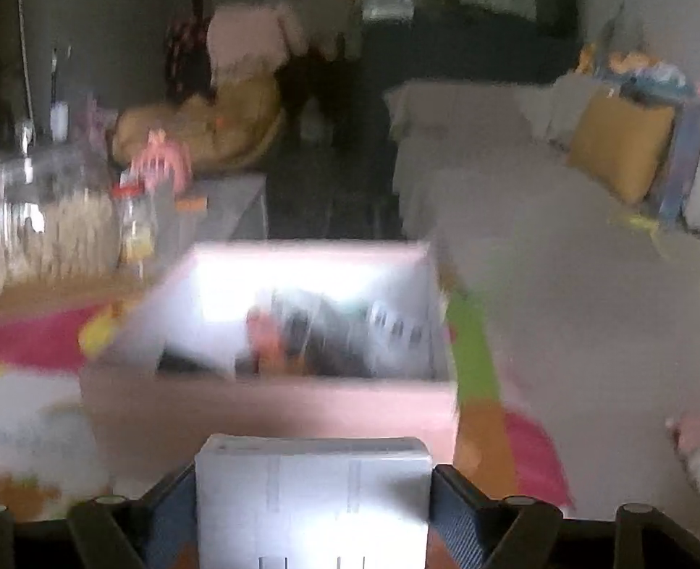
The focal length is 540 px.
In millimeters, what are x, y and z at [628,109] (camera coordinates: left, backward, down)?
(-709, -1199, -460)

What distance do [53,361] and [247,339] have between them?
16.8 centimetres

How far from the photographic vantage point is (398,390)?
0.817ft

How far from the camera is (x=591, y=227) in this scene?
3.162 ft

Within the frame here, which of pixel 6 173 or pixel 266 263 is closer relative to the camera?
pixel 266 263

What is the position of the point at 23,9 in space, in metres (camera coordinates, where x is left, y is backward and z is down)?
(1.900, -2.519, -1.733)

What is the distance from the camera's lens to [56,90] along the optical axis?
9.904 ft

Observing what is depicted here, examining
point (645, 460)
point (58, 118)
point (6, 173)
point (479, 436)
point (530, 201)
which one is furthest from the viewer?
point (58, 118)

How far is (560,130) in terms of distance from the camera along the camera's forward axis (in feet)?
6.131

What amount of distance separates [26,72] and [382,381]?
132.22 inches

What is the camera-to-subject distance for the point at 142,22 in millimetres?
3054

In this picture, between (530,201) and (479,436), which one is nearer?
(479,436)

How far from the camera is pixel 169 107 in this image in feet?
8.074

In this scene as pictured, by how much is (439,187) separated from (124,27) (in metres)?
2.786

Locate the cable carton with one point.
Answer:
[313,523]

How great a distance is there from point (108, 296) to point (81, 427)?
0.753 ft

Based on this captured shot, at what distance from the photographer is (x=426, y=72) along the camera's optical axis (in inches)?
84.98

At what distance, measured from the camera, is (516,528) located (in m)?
0.082
